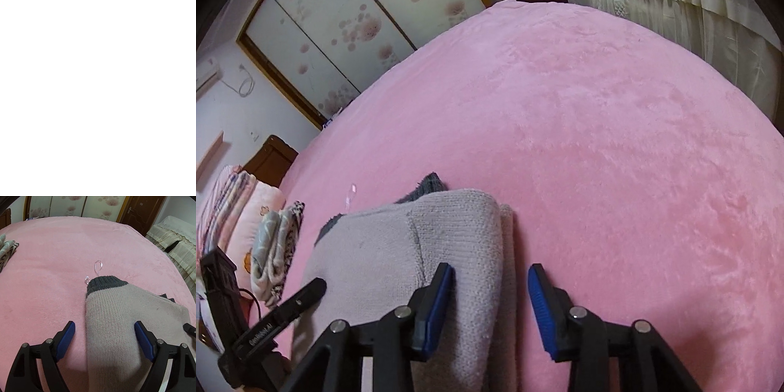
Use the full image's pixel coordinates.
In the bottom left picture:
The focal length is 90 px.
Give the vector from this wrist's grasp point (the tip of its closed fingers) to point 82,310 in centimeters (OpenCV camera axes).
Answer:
(-3.2, -1.5, 1.6)

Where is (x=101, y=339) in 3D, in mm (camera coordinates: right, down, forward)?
(3, 48, 89)

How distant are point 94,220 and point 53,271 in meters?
0.947

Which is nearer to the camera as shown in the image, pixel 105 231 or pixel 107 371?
pixel 107 371

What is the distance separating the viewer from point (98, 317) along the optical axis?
0.351 feet

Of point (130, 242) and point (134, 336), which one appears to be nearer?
point (134, 336)

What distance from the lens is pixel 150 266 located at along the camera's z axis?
0.302m

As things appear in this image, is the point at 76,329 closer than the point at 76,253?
Yes

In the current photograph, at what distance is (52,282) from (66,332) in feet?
0.379

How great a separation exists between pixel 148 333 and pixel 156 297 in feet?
0.348

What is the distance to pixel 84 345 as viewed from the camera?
0.365 ft

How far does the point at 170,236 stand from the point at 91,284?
1.418m

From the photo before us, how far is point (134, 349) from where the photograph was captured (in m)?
0.079

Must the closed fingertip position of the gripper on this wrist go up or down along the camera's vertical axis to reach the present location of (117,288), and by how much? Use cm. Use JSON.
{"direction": "up", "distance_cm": 5.0}

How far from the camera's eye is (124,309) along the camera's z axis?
11.6 cm

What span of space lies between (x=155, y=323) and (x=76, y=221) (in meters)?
0.892

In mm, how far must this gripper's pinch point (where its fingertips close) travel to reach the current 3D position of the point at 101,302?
32

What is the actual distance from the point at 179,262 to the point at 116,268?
101.5cm

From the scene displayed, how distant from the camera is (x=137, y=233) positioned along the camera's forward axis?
29.17 inches

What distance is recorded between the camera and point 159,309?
146 mm

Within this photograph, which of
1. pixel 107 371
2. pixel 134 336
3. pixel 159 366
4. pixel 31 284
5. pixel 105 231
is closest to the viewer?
pixel 159 366

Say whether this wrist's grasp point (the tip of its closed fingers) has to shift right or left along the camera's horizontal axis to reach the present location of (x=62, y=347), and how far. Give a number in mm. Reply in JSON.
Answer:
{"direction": "left", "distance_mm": 41}

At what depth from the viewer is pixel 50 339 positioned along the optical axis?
71 millimetres

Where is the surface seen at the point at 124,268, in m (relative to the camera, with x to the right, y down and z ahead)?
(0.072, -0.072, 0.244)

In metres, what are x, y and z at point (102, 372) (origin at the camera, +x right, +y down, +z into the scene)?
(0.003, 0.077, 0.067)

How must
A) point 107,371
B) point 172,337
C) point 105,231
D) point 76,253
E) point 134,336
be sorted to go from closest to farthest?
point 107,371, point 134,336, point 172,337, point 76,253, point 105,231

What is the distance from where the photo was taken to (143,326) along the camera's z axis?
0.305 ft
